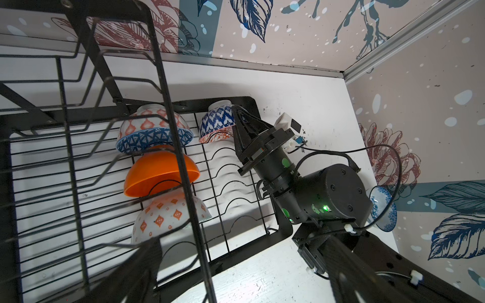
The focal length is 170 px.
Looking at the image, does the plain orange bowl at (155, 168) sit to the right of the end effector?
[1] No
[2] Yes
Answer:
[1] No
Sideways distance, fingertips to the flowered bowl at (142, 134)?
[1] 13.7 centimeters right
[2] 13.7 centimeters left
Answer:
[2] 13.7 centimeters left
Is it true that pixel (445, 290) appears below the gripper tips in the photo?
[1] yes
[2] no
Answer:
[1] yes
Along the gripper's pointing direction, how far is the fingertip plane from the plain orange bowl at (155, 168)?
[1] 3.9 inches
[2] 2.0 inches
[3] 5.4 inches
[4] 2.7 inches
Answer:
[3] 5.4 inches
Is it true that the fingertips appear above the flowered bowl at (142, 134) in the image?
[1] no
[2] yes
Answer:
[1] no
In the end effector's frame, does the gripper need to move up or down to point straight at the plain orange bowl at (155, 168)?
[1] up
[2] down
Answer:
[2] down
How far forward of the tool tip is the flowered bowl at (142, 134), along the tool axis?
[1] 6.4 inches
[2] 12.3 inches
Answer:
[1] 6.4 inches
